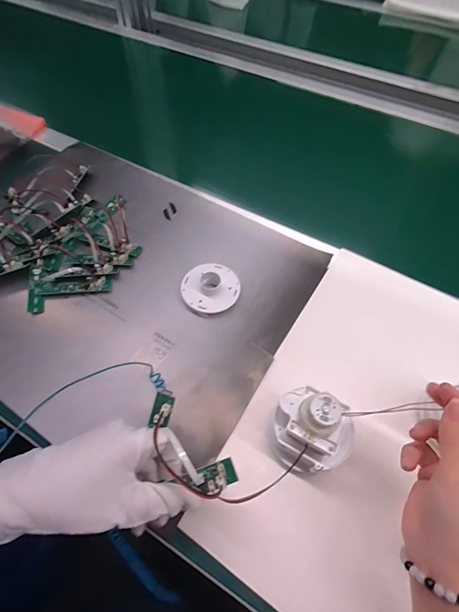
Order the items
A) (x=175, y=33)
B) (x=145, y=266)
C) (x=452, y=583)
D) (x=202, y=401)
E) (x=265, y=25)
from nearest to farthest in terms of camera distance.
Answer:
1. (x=452, y=583)
2. (x=202, y=401)
3. (x=145, y=266)
4. (x=175, y=33)
5. (x=265, y=25)

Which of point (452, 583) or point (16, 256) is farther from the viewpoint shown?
point (16, 256)

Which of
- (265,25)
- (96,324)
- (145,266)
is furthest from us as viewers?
(265,25)

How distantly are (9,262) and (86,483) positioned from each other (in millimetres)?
305

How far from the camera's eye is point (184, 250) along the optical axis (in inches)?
16.87

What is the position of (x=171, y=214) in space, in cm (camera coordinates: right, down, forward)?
(-8.6, -13.5, 47.4)

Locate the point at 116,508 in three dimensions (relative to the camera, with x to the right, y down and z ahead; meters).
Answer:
(-0.075, 0.134, 0.213)

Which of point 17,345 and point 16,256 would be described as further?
point 16,256

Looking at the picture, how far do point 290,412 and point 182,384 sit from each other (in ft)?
0.40

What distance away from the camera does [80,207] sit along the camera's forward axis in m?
0.45

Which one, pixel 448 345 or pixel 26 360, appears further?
pixel 448 345

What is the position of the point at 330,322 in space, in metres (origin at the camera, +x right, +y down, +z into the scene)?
(0.124, 0.020, 0.394)

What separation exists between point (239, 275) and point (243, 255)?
42mm

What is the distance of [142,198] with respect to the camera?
48.5 centimetres

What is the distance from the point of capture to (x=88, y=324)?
37.6 cm

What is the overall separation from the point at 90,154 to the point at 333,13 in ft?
3.96

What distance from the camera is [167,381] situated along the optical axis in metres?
0.34

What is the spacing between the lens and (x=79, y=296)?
1.287ft

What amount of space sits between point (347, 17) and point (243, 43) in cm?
43.5

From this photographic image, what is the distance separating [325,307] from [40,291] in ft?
1.15

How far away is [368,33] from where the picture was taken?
1197 mm

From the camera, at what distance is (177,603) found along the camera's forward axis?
0.41 m

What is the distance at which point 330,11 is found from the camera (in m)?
1.18
